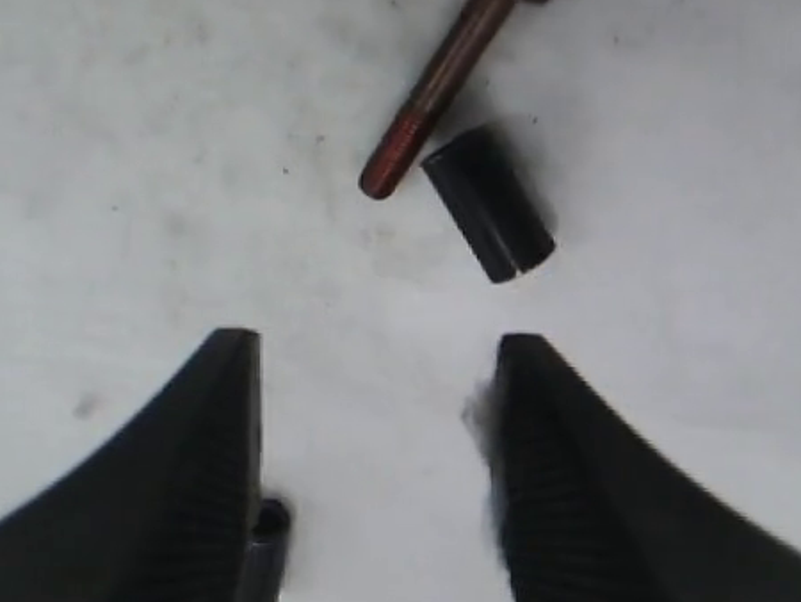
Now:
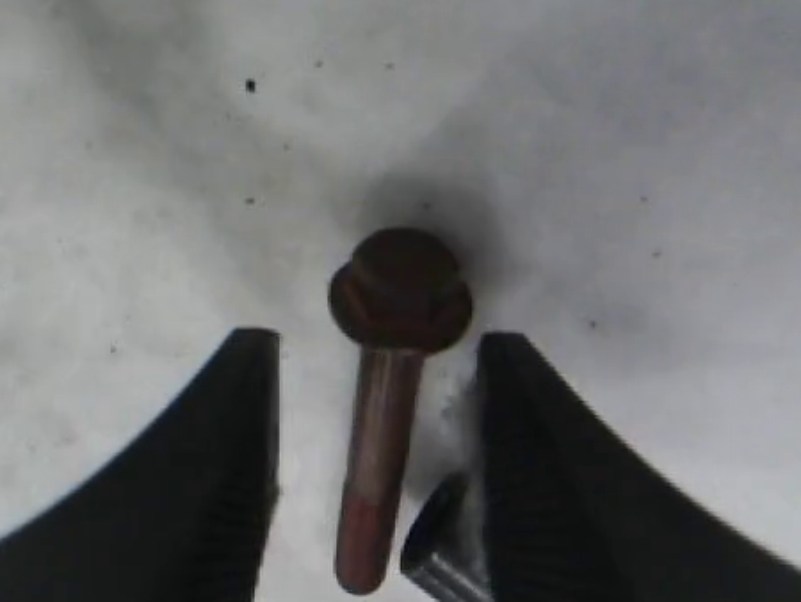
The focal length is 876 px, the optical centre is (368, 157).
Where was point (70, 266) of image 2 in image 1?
out of view
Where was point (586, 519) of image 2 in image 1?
on the gripper
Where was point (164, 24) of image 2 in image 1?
out of view
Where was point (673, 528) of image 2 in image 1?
on the gripper
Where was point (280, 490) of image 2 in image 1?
[342, 120]
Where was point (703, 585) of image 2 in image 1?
on the gripper
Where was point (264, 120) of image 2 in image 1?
out of view
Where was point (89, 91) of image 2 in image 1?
out of view
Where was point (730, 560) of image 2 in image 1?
on the gripper
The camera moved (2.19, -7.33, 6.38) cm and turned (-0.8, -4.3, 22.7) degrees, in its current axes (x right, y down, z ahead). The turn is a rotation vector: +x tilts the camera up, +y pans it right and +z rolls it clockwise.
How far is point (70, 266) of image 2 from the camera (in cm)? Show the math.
In image 1: out of view, so can't triangulate
Estimated depth ≈ 15.3 cm
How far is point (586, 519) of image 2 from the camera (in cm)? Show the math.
In image 1: it moves with the camera, so can't triangulate
Estimated depth ≈ 7.6 cm
